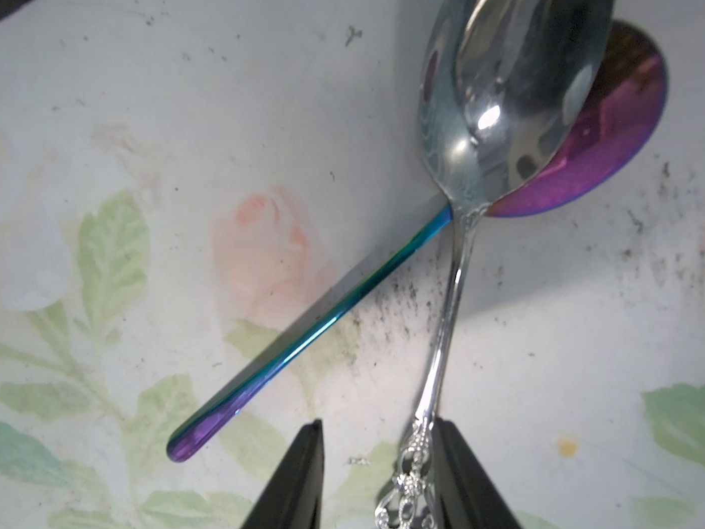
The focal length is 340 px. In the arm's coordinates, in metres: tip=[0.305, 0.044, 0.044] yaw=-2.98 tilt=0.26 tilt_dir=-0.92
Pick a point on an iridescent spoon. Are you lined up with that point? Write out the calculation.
Iridescent spoon: at (617, 120)
Going straight down, the gripper lands at: (379, 361)
Error right in the picture ≈ 0.061 m
Error up in the picture ≈ 0.079 m
Picture right, in the arm's axes = (cos(yaw), sin(yaw)) = (cos(-2.98), sin(-2.98)) = (-0.987, -0.161)
Picture up, in the arm's axes = (-sin(yaw), cos(yaw)) = (0.161, -0.987)
Move = error right × picture right + error up × picture up = 0.061 × (-0.987, -0.161) + 0.079 × (0.161, -0.987) = (-0.047, -0.088) m
Goal = tip + move = (0.305, 0.044) + (-0.047, -0.088) = (0.258, -0.044) m
Length of the move = √((-0.047)² + (-0.088)²) = 0.100 m
Lined up (within 0.02 m)? 0.100 ≥ 0.02, so no
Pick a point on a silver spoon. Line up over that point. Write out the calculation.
Silver spoon: at (513, 55)
Going straight down, the gripper lands at: (379, 361)
Error right in the picture ≈ 0.032 m
Error up in the picture ≈ 0.091 m
Picture right, in the arm's axes = (cos(yaw), sin(yaw)) = (cos(-2.98), sin(-2.98)) = (-0.987, -0.161)
Picture up, in the arm's axes = (-sin(yaw), cos(yaw)) = (0.161, -0.987)
Move = error right × picture right + error up × picture up = 0.032 × (-0.987, -0.161) + 0.091 × (0.161, -0.987) = (-0.017, -0.095) m
Goal = tip + move = (0.305, 0.044) + (-0.017, -0.095) = (0.288, -0.051) m
Length of the move = √((-0.017)² + (-0.095)²) = 0.097 m
Already lined up (within 0.02 m)? 0.097 ≥ 0.02, so no
